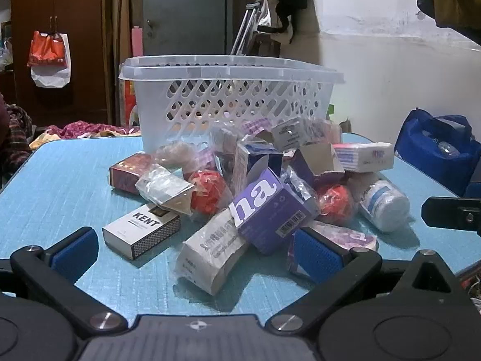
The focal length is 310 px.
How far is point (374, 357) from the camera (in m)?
0.04
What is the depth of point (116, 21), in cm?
244.3
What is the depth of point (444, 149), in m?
0.61
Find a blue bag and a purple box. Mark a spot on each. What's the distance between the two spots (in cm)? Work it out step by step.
Blue bag: at (421, 134), depth ≈ 66.0 cm
Purple box: at (267, 212), depth ≈ 22.0 cm
Offset across the image ≈ 56.2 cm
Depth offset = 66.0 - 22.0 = 44.0 cm
Distance = sqrt(offset across the image^2 + depth offset^2) = sqrt(56.2^2 + 44.0^2) = 71.4 cm
